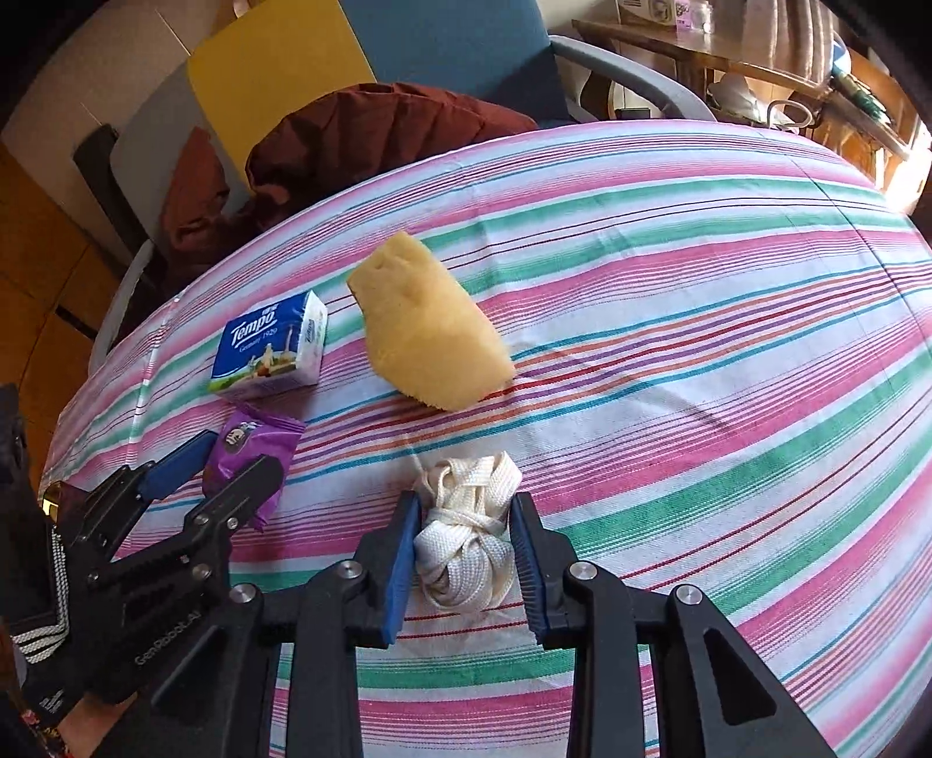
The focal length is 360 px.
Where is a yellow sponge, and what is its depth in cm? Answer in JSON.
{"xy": [431, 340], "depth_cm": 10.6}
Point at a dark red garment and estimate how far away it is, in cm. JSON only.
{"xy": [360, 132], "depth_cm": 32.3}
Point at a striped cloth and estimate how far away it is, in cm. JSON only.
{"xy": [710, 306], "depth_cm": 14.5}
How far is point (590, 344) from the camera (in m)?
0.154
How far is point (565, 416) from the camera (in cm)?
14.5
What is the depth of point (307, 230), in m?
0.255
